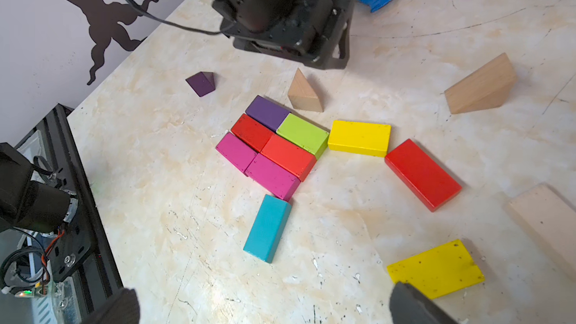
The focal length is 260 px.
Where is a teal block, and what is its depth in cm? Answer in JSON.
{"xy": [263, 240], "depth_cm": 27.4}
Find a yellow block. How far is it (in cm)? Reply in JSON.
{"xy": [443, 270], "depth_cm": 20.7}
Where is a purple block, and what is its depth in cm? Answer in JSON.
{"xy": [263, 111], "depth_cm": 35.1}
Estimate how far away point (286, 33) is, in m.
0.213
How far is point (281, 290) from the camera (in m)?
0.261
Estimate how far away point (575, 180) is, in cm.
21.3
